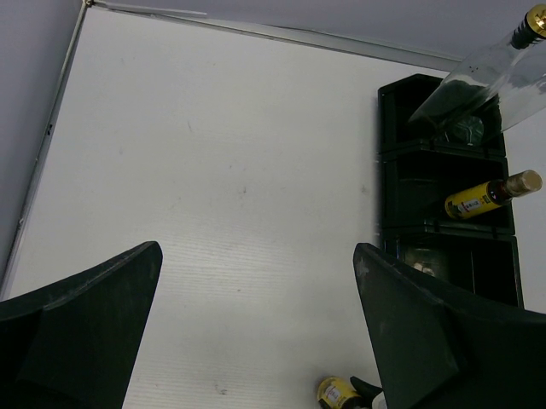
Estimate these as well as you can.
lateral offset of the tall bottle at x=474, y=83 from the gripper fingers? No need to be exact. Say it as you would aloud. twenty-five centimetres right
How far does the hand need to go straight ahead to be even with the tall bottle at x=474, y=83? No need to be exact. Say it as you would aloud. twenty-eight centimetres
